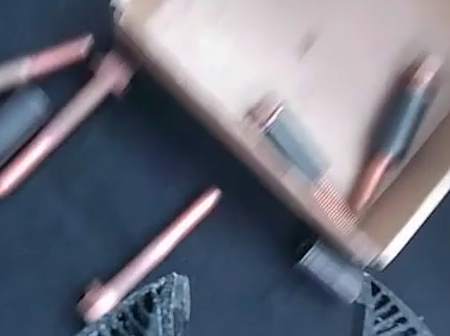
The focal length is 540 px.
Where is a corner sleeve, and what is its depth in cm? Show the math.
Pixel: (328, 267)
Opposite edges: (326, 286), (345, 260)
Size in pixels = √((345 − 326)² + (286 − 260)²) = 32 px
Actual size ≈ 1.6 cm
Distance = focal length × actual size / size in pixels = 540 × 1.6 / 32 = 27.0 cm
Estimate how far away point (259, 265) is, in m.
0.26
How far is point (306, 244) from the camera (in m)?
0.26
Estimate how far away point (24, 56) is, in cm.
23.7
